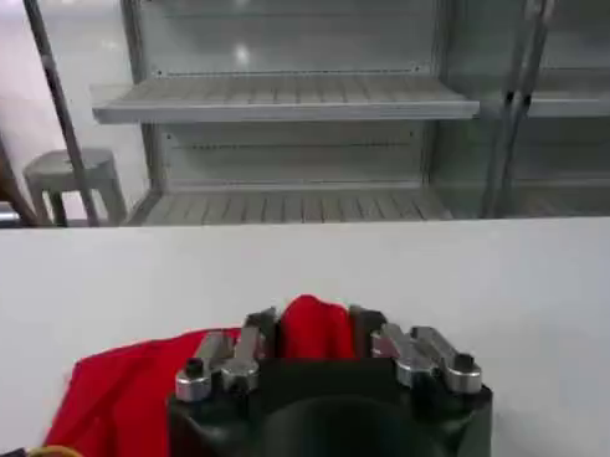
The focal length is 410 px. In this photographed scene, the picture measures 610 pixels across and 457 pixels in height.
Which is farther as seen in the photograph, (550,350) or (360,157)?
(360,157)

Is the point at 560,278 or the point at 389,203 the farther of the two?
the point at 389,203

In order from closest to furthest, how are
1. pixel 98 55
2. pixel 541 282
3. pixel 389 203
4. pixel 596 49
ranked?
pixel 541 282
pixel 596 49
pixel 98 55
pixel 389 203

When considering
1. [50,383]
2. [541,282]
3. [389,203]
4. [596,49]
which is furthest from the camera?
[389,203]

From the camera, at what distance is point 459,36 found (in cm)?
113.6

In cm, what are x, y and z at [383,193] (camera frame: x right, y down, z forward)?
(26.2, -11.8, 137.8)

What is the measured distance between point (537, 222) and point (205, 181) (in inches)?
47.70

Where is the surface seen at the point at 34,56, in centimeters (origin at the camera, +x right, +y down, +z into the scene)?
(-97.5, -61.8, 147.9)

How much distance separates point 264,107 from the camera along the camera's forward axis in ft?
3.177

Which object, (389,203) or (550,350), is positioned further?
(389,203)

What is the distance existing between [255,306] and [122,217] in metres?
1.008

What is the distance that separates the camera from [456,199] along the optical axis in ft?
3.796

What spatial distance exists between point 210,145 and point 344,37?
0.532m

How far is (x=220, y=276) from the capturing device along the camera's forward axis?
0.266 m

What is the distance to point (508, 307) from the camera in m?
0.236

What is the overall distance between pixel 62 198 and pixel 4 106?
0.469 meters

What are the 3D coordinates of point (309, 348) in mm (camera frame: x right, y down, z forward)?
(2, 57, 196)

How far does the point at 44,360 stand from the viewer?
0.671 feet

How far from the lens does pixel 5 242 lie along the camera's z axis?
30.8 cm

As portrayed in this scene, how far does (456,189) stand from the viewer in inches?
45.52

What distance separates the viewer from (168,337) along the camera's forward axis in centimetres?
21.8

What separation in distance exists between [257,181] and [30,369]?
1.217m

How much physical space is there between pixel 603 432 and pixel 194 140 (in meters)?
1.327
